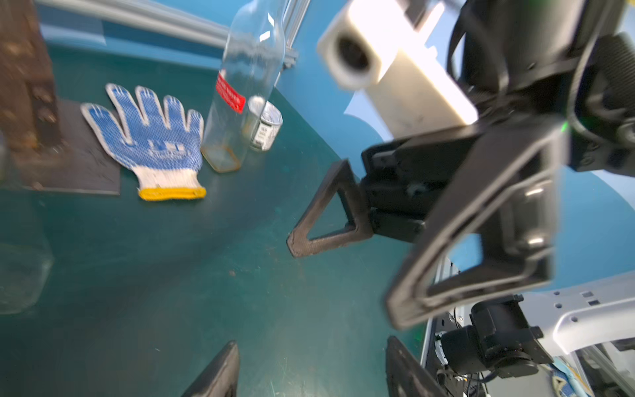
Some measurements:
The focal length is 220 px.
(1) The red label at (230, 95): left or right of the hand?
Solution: left
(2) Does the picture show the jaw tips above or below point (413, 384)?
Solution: above
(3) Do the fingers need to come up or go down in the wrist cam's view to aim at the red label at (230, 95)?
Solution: up
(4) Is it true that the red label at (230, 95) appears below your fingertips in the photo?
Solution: no
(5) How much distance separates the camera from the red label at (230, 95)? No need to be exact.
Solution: 276mm
